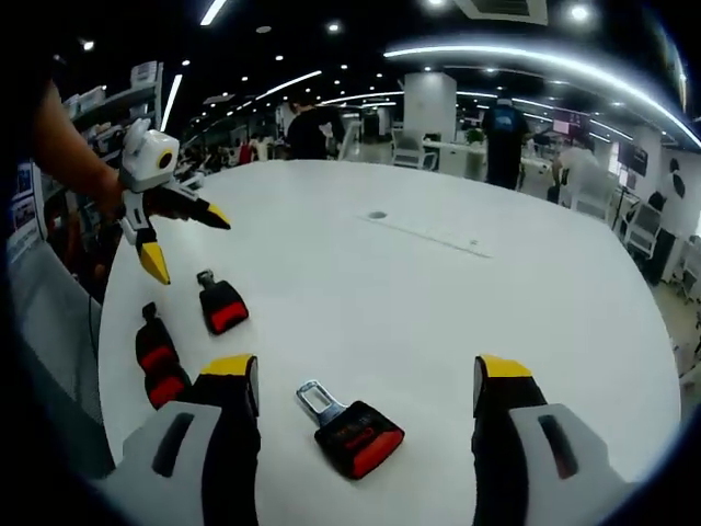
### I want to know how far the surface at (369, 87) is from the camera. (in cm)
451.1

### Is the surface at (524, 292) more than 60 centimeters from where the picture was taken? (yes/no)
No

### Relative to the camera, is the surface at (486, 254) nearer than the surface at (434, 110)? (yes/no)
Yes

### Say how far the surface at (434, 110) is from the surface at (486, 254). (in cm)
463.1

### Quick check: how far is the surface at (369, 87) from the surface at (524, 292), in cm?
601.5

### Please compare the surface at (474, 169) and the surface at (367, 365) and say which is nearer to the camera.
surface at (367, 365)

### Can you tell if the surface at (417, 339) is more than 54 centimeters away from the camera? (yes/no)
No

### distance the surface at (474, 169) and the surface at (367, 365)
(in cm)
284.5

